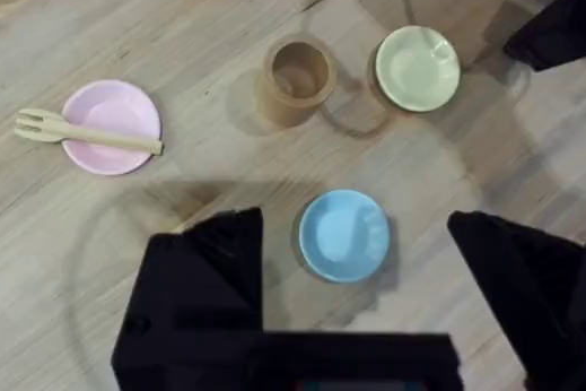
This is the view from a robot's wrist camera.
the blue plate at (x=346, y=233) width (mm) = 80
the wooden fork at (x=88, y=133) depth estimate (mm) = 327
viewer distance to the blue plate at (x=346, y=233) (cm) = 35.8
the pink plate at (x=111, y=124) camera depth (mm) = 342
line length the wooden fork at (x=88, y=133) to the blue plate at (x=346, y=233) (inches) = 9.0
